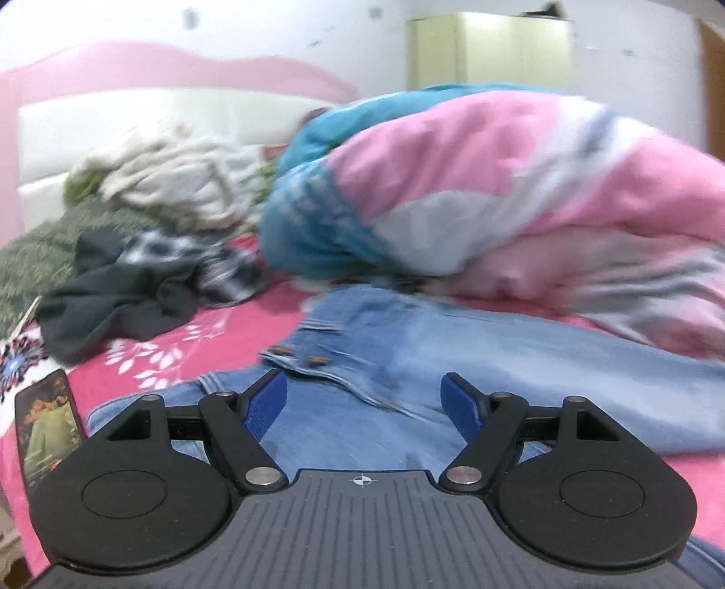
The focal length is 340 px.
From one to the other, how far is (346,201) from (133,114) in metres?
0.705

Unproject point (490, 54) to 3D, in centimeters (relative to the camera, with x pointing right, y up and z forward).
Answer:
(74.9, 143.7, 151.7)

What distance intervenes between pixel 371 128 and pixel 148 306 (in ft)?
1.076

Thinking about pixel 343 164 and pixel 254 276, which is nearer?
pixel 343 164

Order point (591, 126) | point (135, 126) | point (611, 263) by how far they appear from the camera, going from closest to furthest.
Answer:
point (591, 126), point (611, 263), point (135, 126)

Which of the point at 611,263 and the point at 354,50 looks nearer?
the point at 611,263

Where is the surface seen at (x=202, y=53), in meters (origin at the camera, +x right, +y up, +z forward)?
(-0.499, 0.762, 0.762)

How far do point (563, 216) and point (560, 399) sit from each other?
0.208m

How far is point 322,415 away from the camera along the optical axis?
0.708ft

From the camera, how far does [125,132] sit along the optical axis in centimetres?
53.3

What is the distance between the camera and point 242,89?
0.873 m

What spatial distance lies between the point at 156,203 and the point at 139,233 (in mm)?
142

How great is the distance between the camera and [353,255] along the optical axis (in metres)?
0.427

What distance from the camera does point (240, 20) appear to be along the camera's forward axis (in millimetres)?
821

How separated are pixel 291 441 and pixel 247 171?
1.990 feet

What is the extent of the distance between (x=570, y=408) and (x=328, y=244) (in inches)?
13.55

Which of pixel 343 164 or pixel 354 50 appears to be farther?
pixel 354 50

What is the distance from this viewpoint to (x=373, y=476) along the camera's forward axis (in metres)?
0.064

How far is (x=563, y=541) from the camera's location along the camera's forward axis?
0.132 feet

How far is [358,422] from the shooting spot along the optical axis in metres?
0.208

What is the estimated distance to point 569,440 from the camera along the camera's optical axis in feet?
0.220

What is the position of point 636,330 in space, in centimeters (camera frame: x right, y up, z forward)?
(34.1, -3.9, 32.3)

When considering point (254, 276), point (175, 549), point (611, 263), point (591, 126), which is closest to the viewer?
point (175, 549)
